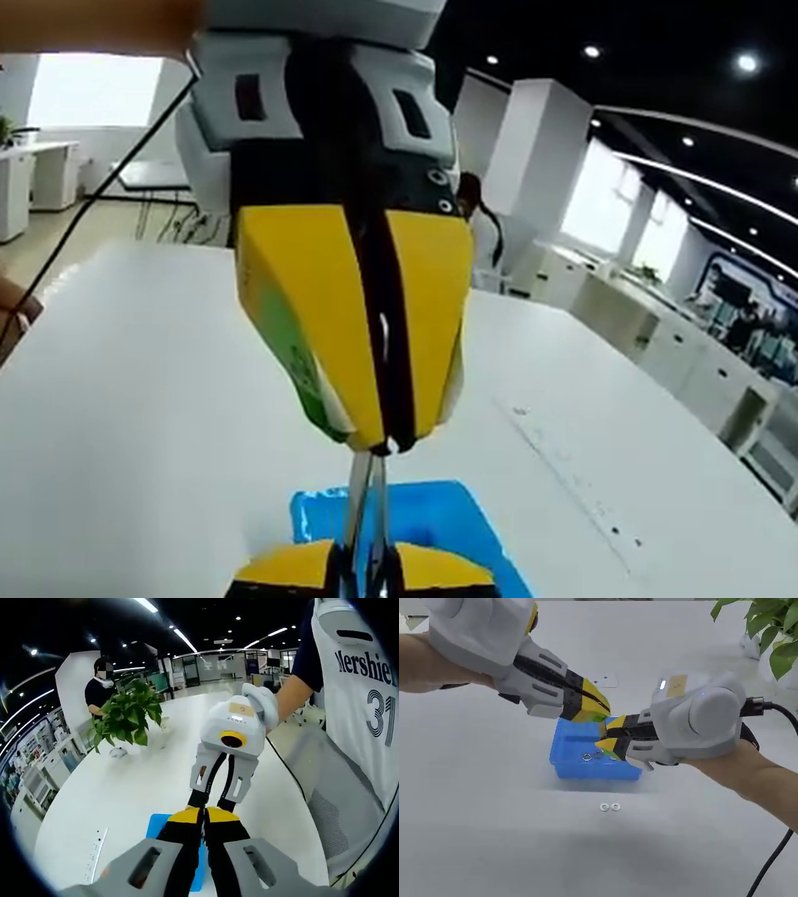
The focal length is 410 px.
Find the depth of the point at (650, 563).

277 mm

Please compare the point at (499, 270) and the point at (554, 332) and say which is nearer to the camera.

the point at (554, 332)

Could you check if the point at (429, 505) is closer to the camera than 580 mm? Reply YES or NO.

YES

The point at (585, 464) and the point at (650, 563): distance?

152 mm

